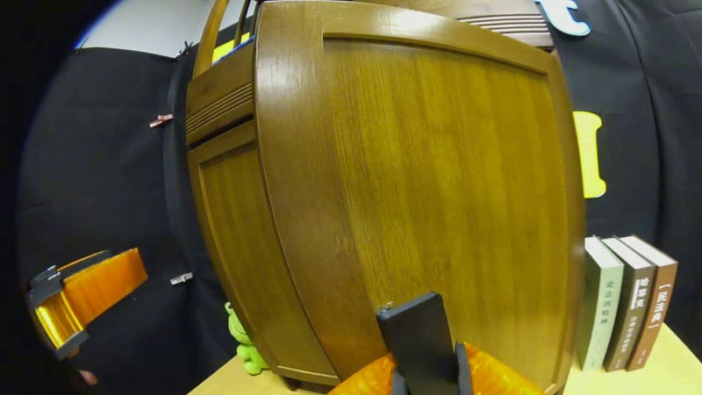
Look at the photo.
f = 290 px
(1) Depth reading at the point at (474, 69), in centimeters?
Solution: 16.9 cm
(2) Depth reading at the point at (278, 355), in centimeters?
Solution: 45.8 cm
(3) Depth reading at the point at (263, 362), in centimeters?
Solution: 59.3 cm
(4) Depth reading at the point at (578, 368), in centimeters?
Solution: 31.2 cm
